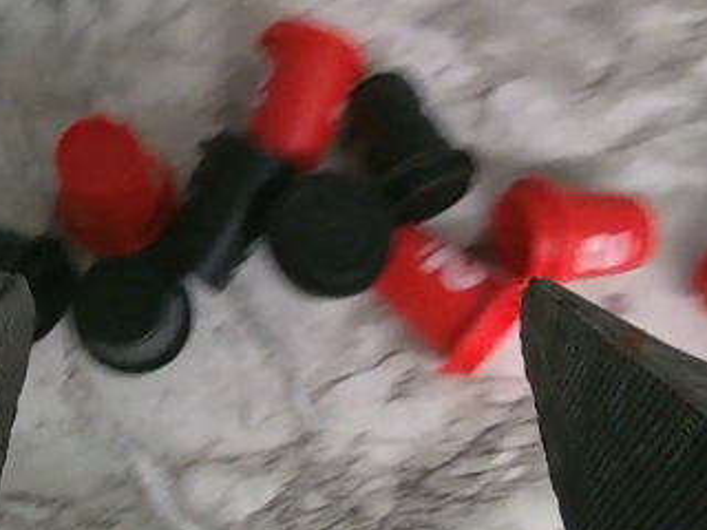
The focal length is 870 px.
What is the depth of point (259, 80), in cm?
29.5
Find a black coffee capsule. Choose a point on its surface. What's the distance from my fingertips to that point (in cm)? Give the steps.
Where the fingertips would meet: at (245, 295), depth ≈ 15.0 cm
Black coffee capsule: at (423, 175), depth ≈ 25.2 cm
Ahead = object depth - fingertip depth = 25.2 - 15.0 = 10.2 cm
Right of the fingertips ≈ 4.7 cm
Down from the fingertips ≈ -2.2 cm
Straight-line distance = √(ahead² + right² + down²) = √(10.2² + 4.7² + (-2.2)²) = 11.4 cm
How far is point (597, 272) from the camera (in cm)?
26.3
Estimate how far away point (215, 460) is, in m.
0.26
